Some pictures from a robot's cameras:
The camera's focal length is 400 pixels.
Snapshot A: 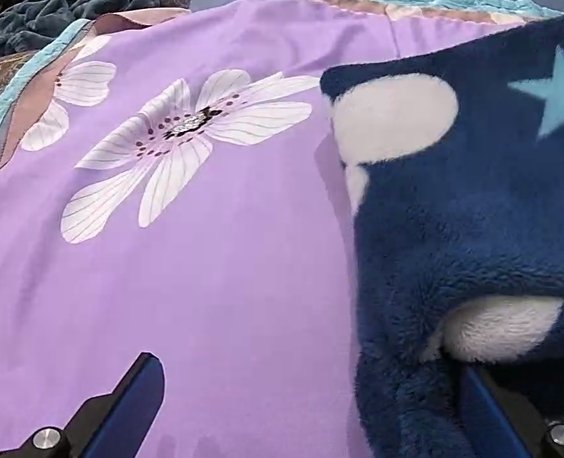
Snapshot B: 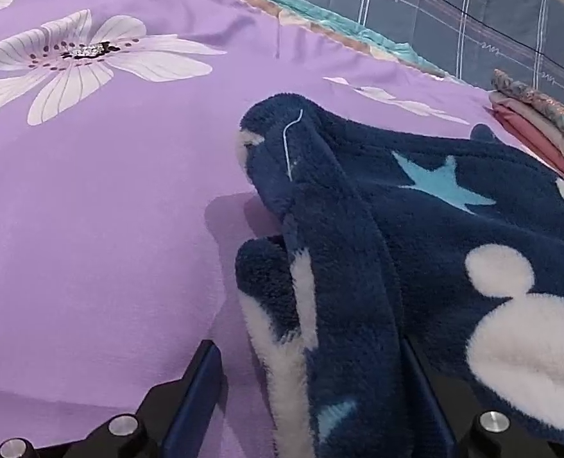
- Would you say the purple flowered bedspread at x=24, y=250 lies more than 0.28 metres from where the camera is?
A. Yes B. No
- B
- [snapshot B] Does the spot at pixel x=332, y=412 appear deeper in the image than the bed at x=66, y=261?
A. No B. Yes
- A
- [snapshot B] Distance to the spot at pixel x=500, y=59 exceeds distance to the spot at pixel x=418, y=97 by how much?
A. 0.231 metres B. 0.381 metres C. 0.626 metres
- B
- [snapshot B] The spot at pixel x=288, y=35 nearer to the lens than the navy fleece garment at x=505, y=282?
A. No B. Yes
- A
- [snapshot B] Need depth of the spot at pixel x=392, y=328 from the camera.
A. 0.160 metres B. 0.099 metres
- B
